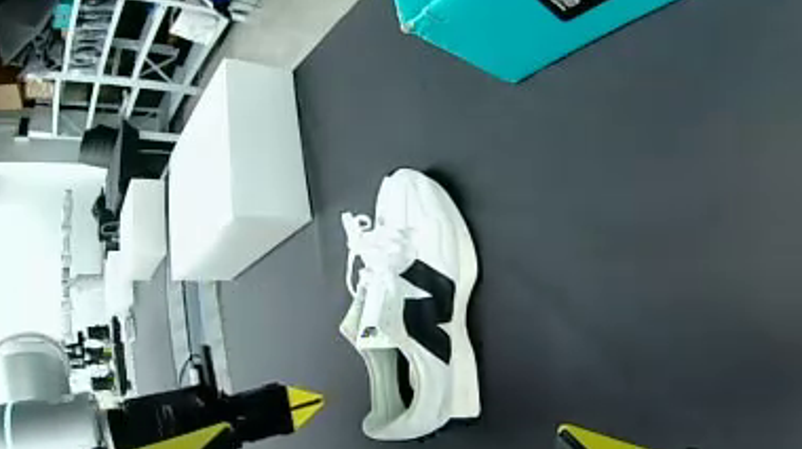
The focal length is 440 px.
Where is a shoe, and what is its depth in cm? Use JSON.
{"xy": [414, 279], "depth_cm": 44.5}
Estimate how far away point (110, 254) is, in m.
2.20
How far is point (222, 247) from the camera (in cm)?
73.5
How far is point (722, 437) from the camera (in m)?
0.27
